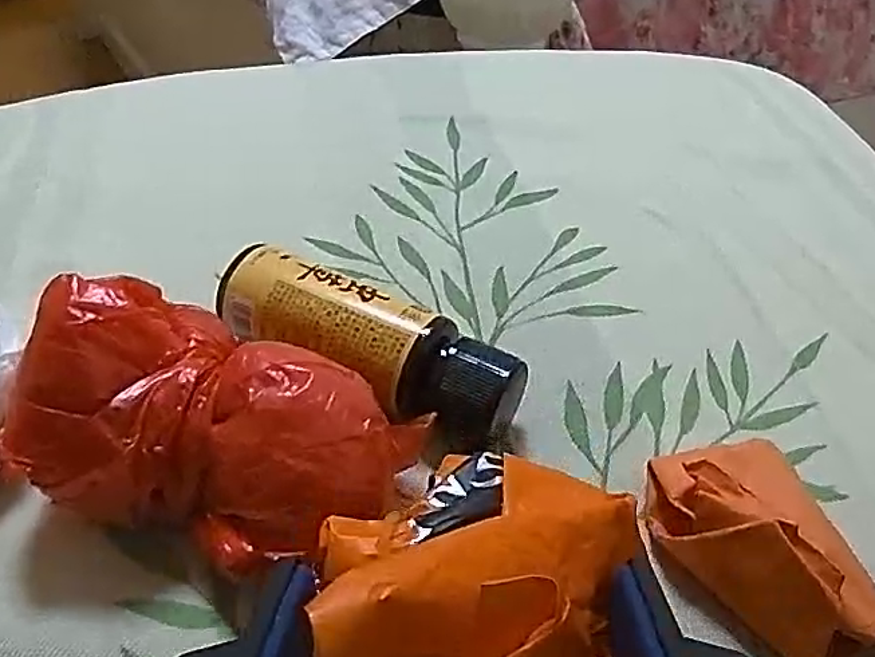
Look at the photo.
In this image, the depth of the orange wrapper at pixel (734,514) is roughly 6 in.
The red plastic bag at pixel (140,416) appears at a camera distance of 5 in.
